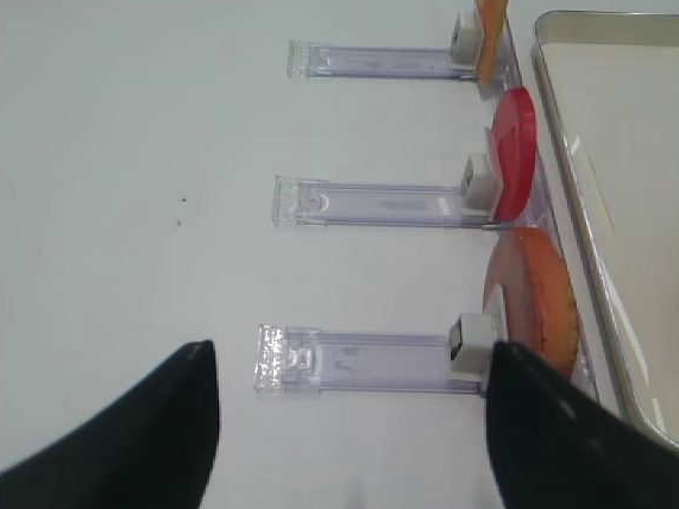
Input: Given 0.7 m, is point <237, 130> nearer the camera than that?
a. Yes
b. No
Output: a. Yes
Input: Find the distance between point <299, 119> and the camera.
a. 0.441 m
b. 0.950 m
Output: a. 0.441 m
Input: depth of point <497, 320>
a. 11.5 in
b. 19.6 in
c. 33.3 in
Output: a. 11.5 in
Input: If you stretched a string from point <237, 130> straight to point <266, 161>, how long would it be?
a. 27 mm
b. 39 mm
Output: b. 39 mm
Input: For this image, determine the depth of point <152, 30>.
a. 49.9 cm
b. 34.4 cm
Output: a. 49.9 cm
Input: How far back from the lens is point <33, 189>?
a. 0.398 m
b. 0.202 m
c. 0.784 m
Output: a. 0.398 m
